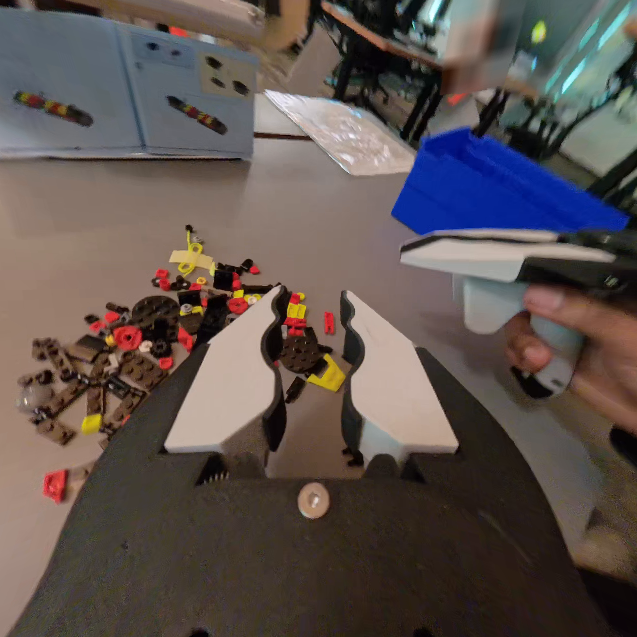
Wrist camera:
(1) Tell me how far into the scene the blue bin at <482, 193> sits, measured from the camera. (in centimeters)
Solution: Approximately 31.2 cm.
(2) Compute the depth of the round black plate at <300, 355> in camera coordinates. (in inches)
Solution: Approximately 8.5 in.
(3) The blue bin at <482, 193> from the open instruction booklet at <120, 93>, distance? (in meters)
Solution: Approximately 0.401 m.
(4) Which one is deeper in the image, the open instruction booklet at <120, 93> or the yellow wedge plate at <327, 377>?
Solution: The open instruction booklet.
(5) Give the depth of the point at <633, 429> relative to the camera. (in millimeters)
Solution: Approximately 174 mm.
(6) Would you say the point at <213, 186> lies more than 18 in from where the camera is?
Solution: No.
